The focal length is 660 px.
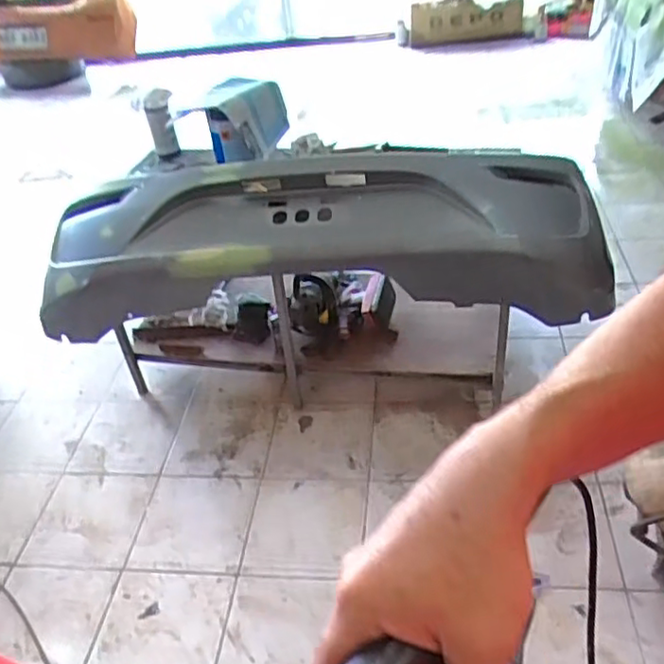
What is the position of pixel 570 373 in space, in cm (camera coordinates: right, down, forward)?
(12.7, 2.2, 35.0)

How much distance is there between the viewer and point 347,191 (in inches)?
68.00

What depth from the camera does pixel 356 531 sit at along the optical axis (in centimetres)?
168.4

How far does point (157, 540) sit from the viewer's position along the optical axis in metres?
1.698

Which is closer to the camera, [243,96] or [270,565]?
[270,565]

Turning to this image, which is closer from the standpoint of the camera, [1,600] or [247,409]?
[1,600]

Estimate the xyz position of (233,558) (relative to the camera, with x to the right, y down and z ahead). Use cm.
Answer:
(-24.7, 56.7, 165.1)

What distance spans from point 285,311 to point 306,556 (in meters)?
0.699

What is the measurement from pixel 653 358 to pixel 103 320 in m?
1.648

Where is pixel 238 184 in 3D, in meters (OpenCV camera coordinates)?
(-0.246, -0.388, 1.739)

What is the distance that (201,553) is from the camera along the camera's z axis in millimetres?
1668

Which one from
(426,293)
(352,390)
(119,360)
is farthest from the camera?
(119,360)

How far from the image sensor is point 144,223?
5.484 feet

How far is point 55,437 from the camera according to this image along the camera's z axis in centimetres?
210.4

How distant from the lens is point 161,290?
168.4cm

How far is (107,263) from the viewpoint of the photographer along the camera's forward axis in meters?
1.664

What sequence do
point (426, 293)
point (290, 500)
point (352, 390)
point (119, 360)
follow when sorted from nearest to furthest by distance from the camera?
point (426, 293) < point (290, 500) < point (352, 390) < point (119, 360)

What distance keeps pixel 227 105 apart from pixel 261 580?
1.324 m

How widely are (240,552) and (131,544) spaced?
285 millimetres

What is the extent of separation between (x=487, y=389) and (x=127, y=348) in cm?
107.2

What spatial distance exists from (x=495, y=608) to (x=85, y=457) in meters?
1.859

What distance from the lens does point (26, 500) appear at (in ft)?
6.063
